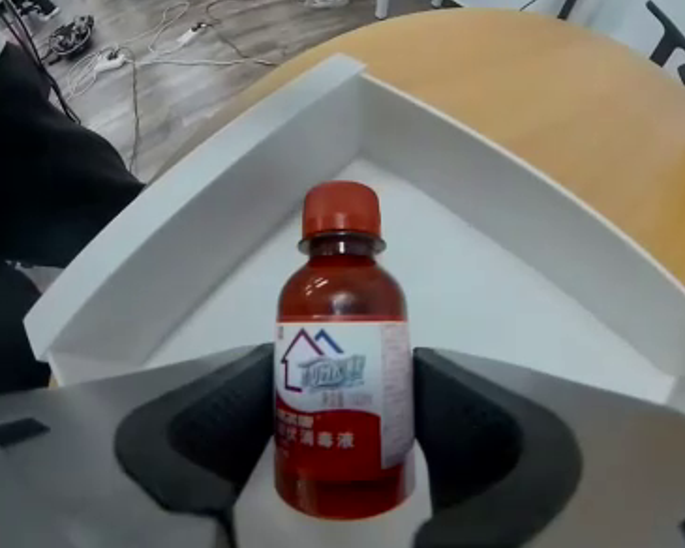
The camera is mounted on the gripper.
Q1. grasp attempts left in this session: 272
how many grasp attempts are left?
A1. 272 grasp attempts

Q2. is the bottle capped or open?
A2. The bottle is capped.

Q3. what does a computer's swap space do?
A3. It uses disk storage to hold memory pages when RAM runs short.

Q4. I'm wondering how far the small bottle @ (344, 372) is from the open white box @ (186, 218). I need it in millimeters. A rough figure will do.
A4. Around 74 millimetres.

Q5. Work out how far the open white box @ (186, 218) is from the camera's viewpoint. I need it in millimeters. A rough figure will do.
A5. Around 92 millimetres.

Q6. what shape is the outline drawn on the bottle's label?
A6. A house with a pointed roof

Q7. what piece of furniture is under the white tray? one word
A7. Table

